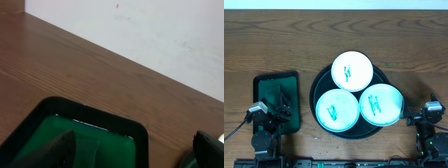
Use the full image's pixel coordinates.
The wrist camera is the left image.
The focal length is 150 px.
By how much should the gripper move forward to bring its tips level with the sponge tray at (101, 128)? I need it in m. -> 0.148
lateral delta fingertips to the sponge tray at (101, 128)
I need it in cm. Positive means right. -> -6.2
